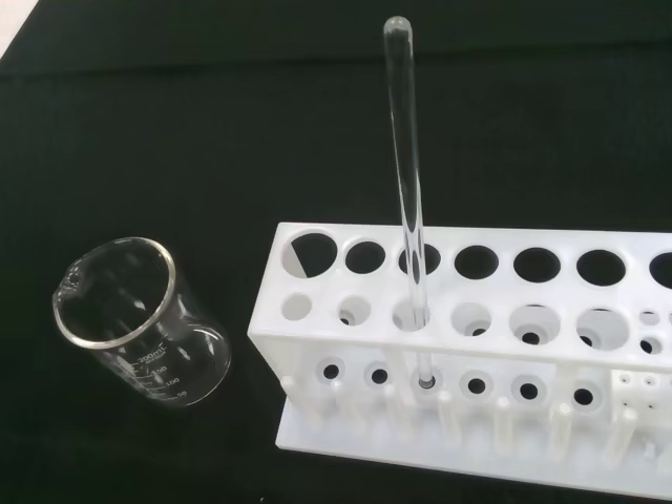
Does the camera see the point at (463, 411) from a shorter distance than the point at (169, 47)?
yep
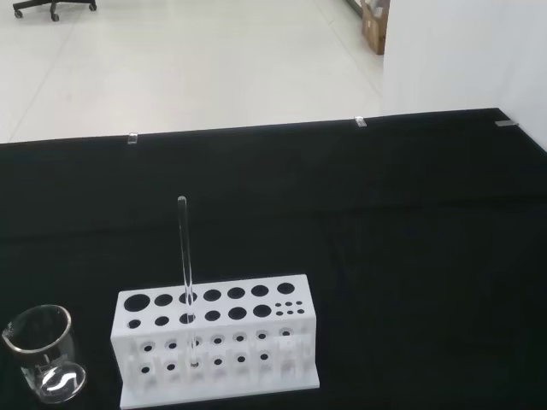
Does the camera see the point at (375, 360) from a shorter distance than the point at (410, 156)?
yep
